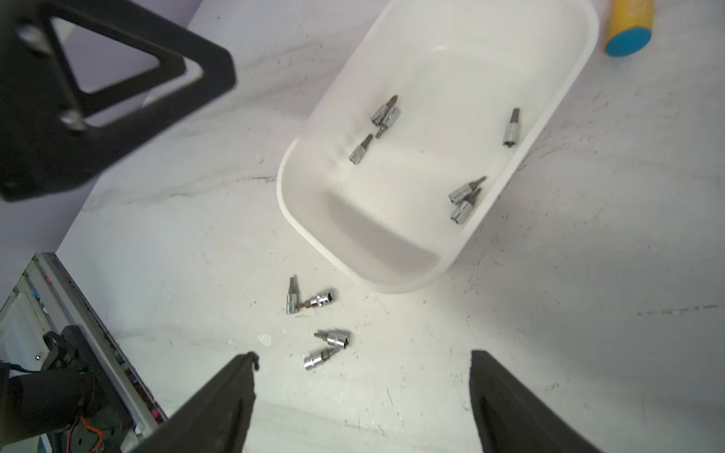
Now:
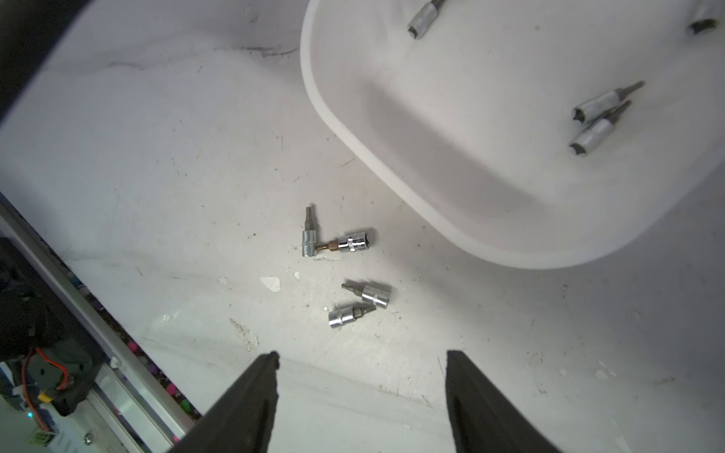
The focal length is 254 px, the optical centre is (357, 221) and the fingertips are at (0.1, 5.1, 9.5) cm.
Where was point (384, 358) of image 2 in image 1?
[347, 394]
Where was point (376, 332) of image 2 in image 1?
[341, 371]
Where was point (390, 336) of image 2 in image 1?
[351, 374]
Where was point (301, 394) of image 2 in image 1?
[284, 437]
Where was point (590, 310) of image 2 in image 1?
[488, 333]
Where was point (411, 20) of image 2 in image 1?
[350, 155]
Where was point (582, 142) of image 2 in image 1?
[454, 216]
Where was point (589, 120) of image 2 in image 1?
[457, 202]
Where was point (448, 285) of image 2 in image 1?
[388, 326]
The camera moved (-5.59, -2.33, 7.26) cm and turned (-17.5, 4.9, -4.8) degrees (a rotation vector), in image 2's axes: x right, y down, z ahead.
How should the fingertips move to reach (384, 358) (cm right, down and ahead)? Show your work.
Match in image 1: (347, 394)
Lens distortion: small
Without the rotation = (347, 394) rotated by (17.5, -4.9, 4.8) degrees = (318, 296)
Parallax in x = 318 - 384 = -66 px
Pixels from centre = 318 - 357 = -39 px
Depth = (focal length * move right - pixels from centre * move ahead) / parallax = (254 * (-5.59) - (-39) * 7.26) / (-66) = (-1419.86 - (-283.14)) / (-66) = -1136.72 / (-66) = 17.2 cm
Right of the camera: about 1.8 cm
Down from the camera: about 8.6 cm
Offset = (right, down, depth) - fingertips = (1.8, 8.6, 17.2) - (0.1, 5.1, 9.5) = (1.7, 3.5, 7.7) cm
Between the fingers? no
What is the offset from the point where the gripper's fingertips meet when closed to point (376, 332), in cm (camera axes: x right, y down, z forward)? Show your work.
Match in image 1: (341, 371)
Lens distortion: small
Without the rotation = (341, 371) rotated by (17.5, -4.9, 4.8) degrees = (314, 278)
Parallax in x = 314 - 376 = -62 px
Pixels from centre = 314 - 357 = -43 px
Depth = (focal length * move right - pixels from centre * move ahead) / parallax = (254 * (-5.59) - (-43) * 7.26) / (-62) = (-1419.86 - (-312.18)) / (-62) = -1107.68 / (-62) = 17.9 cm
Right of the camera: about 1.3 cm
Down from the camera: about 7.3 cm
Offset = (right, down, depth) - fingertips = (1.3, 7.3, 17.9) - (0.1, 5.1, 9.5) = (1.2, 2.2, 8.4) cm
Between the fingers? no
